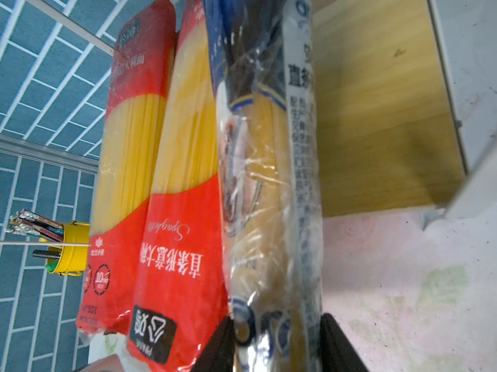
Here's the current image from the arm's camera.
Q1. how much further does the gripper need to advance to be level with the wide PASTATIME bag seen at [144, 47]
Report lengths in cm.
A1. Close to 18.2 cm.

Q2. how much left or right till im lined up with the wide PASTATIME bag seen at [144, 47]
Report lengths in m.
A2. Just about 0.118 m left.

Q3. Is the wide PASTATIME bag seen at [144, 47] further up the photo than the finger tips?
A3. Yes.

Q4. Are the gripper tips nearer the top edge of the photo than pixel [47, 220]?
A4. No.

